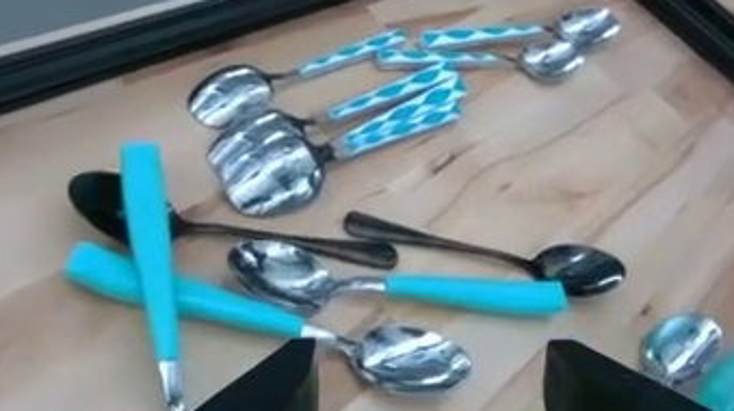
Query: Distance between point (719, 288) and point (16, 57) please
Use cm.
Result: 45.6
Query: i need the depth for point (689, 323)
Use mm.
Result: 413
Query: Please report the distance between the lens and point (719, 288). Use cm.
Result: 47.3
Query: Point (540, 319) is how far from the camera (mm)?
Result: 400
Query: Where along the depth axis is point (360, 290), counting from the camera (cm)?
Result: 37.0
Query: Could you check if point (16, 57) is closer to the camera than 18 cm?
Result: no
